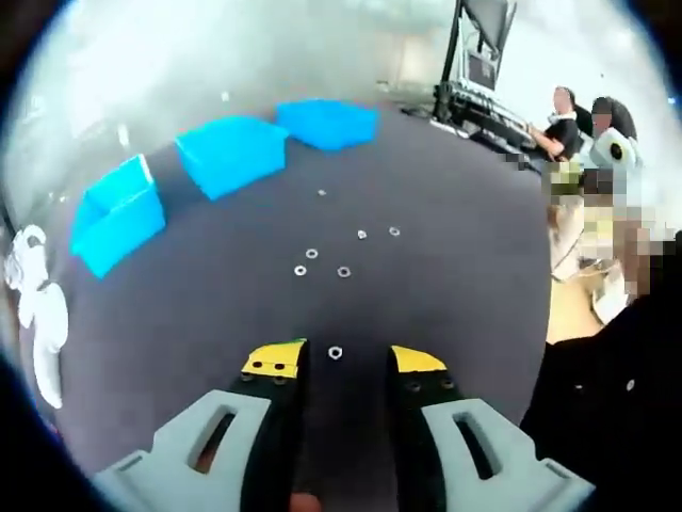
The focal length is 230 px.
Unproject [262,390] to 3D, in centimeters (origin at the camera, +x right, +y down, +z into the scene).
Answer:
(-3.0, 5.1, 6.5)

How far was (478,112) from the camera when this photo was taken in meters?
0.528

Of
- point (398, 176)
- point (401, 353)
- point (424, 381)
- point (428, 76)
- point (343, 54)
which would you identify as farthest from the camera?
point (428, 76)

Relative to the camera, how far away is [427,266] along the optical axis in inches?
7.47

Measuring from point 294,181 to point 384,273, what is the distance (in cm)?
16.1

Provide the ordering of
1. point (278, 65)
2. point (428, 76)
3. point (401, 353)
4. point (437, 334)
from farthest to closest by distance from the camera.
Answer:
point (428, 76)
point (278, 65)
point (437, 334)
point (401, 353)

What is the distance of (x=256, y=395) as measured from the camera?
2.45 inches

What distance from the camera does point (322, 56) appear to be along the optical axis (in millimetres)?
502

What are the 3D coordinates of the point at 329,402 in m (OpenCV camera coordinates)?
(-0.010, 0.090, 0.110)

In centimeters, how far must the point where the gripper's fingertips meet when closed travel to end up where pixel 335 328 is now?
2.1

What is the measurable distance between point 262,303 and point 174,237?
0.132 m

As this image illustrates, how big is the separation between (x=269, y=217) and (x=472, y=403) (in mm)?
217

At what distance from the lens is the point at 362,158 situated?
326 millimetres

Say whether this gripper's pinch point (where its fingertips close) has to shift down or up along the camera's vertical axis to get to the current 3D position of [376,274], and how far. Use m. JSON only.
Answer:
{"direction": "up", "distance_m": 0.030}

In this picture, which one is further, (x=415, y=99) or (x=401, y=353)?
(x=415, y=99)

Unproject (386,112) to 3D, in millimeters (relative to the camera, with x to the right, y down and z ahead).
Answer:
(119, -416, 598)

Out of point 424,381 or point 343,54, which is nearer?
point 424,381

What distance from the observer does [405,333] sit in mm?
146

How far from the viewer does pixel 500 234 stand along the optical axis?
237 mm

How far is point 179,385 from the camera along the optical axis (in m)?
0.097

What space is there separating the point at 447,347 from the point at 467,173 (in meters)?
0.325

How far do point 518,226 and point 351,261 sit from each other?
257 millimetres

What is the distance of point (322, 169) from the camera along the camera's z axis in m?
0.291

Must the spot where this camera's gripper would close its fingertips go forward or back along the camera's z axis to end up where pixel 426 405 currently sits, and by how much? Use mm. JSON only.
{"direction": "back", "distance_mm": 66}

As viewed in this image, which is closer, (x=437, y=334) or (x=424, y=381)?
(x=424, y=381)

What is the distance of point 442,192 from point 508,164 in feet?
1.213

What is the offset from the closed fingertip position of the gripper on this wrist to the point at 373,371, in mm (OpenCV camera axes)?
(19, 26, 2)
